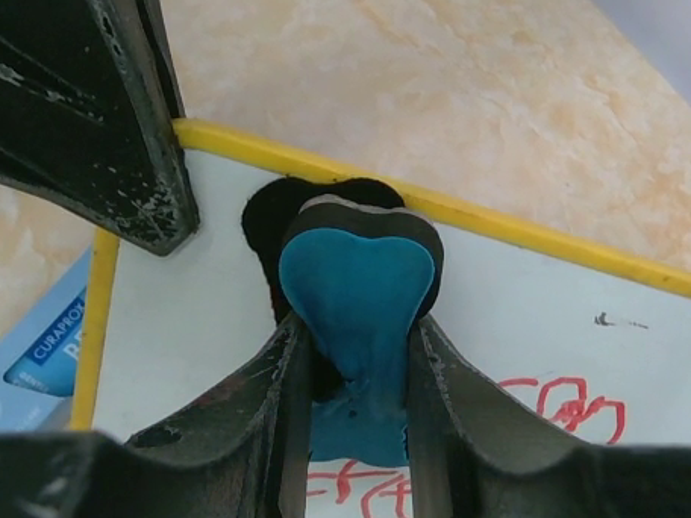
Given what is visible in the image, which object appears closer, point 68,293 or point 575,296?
point 575,296

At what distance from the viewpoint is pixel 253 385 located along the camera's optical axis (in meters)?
0.095

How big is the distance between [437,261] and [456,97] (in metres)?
0.305

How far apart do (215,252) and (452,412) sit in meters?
0.089

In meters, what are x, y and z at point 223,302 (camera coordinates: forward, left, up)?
(0.162, 0.033, -0.012)

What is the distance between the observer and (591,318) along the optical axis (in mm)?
156

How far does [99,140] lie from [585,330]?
128mm

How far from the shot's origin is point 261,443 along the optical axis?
8.0 centimetres

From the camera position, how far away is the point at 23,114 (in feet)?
0.380

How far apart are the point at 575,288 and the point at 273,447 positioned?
0.316 feet

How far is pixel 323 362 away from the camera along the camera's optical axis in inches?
5.27

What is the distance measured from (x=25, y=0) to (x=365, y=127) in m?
0.282

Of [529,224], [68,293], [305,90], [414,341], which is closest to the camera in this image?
[414,341]

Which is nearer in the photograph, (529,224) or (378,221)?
(378,221)

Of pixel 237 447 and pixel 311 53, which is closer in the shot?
pixel 237 447

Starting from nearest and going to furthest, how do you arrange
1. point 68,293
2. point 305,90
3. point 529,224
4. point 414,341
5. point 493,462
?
point 493,462, point 414,341, point 529,224, point 68,293, point 305,90

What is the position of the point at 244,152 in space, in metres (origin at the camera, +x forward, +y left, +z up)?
(0.135, 0.023, 0.024)

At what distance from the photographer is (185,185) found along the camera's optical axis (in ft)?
0.447

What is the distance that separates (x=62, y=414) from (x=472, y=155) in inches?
10.79

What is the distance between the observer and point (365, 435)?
0.485 feet

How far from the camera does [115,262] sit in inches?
6.26

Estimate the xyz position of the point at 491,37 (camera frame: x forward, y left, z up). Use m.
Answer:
(0.428, -0.108, 0.164)

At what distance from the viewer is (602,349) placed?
0.528 ft
